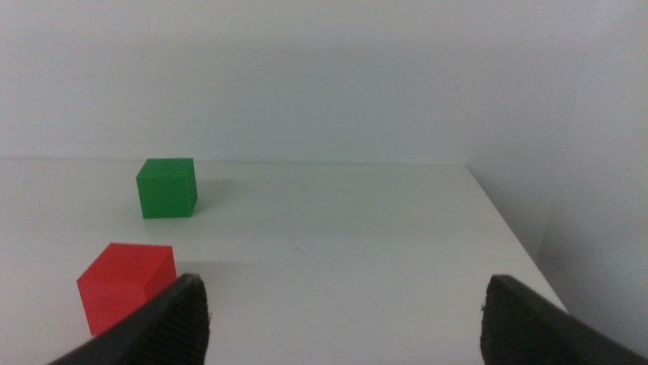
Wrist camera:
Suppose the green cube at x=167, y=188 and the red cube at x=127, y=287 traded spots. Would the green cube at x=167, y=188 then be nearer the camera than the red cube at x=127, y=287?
yes

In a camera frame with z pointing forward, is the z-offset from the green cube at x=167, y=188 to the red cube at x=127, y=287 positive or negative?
negative

